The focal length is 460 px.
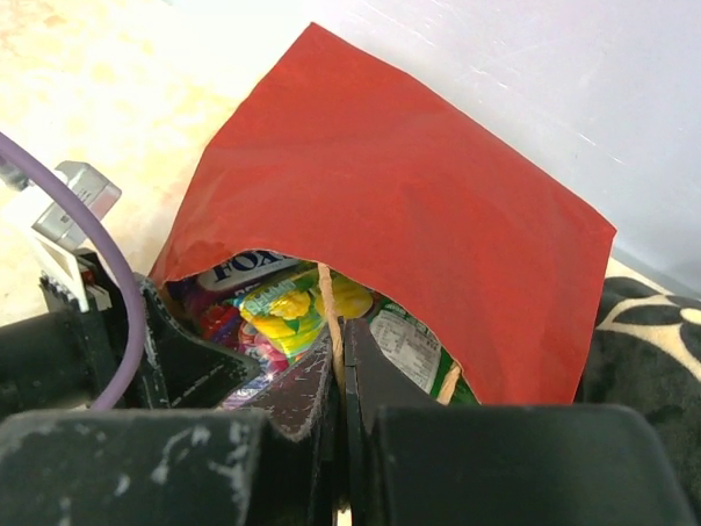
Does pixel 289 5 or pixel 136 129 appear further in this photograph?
pixel 289 5

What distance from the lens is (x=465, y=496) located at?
0.098ft

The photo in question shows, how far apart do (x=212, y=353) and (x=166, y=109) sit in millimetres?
285

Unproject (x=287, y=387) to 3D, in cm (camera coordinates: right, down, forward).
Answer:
(-1.2, 2.4, 8.8)

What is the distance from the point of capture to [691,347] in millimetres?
353

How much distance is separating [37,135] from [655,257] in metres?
0.679

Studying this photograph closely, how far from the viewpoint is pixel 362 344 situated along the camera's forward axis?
116 millimetres

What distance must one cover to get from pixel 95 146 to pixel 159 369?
0.867 feet

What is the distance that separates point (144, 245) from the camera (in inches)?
15.18

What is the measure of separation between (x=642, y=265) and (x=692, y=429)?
0.291m

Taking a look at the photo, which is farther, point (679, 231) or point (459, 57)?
point (679, 231)

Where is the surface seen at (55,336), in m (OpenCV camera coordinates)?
(-0.154, 0.038, 0.237)

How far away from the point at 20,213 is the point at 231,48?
0.340 meters

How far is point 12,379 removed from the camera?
0.724 feet

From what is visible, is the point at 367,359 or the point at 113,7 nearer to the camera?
the point at 367,359

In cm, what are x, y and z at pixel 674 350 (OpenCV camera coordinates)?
(26.2, 7.0, 35.9)

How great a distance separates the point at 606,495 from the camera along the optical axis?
3.0 cm

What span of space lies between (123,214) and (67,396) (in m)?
0.196

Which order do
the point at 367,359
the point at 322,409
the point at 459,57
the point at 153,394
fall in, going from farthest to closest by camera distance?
the point at 459,57, the point at 153,394, the point at 367,359, the point at 322,409

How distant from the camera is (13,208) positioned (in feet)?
0.737

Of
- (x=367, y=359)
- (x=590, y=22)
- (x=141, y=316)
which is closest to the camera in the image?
(x=367, y=359)

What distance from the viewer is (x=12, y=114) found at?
15.58 inches

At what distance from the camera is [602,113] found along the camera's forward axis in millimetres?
439
